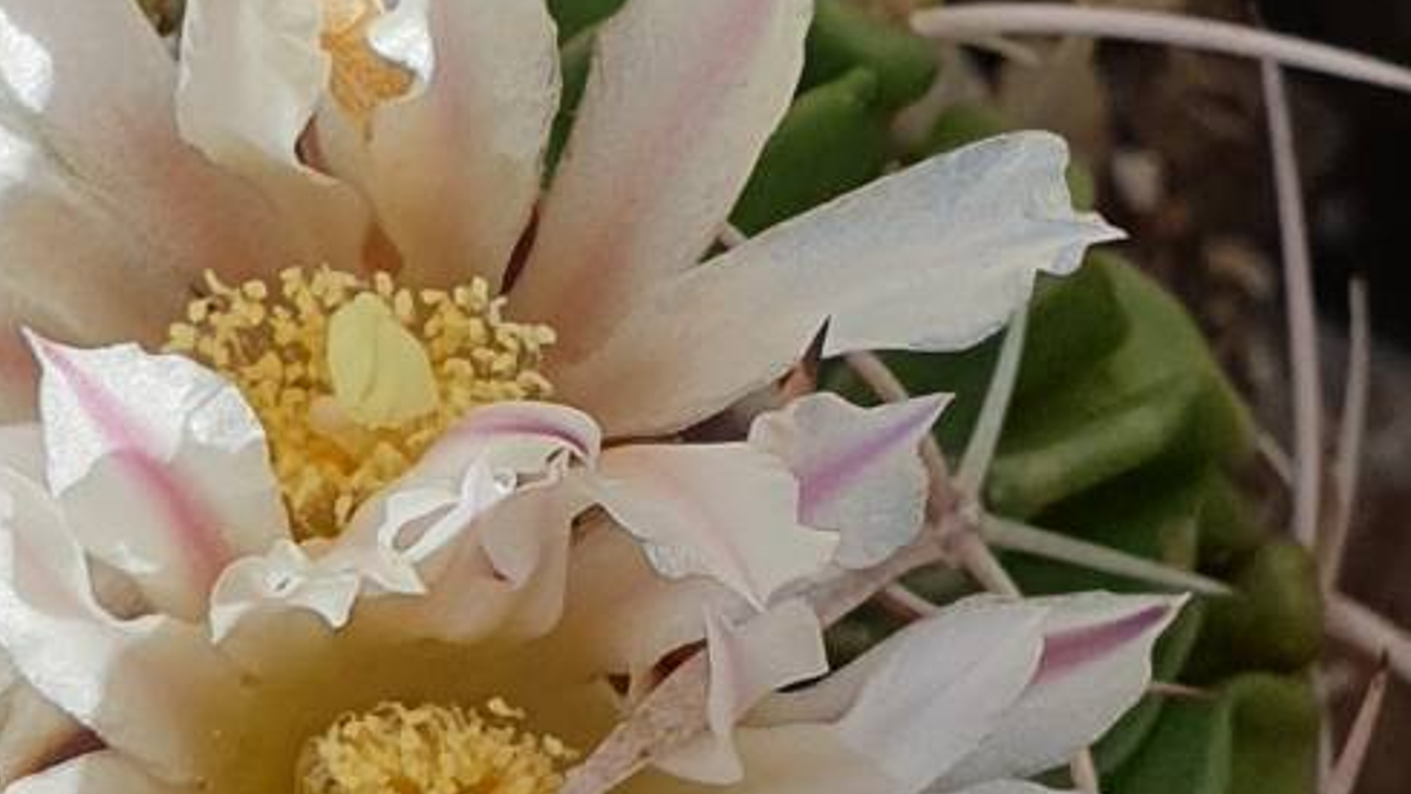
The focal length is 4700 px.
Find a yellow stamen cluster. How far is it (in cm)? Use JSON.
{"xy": [356, 373], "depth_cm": 15.5}
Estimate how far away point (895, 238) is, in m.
0.155
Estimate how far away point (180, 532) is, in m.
0.152
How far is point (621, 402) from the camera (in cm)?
16.1
